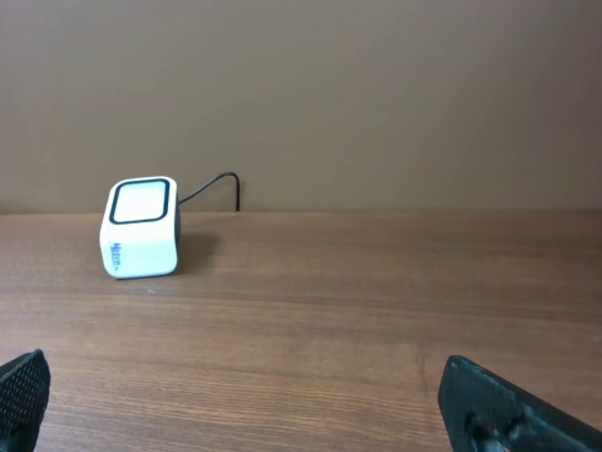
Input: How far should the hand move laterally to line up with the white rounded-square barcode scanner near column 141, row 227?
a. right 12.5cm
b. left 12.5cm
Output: b
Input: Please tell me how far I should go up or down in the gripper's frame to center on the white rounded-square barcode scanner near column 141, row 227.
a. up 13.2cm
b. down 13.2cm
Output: b
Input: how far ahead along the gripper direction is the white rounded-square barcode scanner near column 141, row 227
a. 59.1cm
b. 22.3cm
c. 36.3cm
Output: c
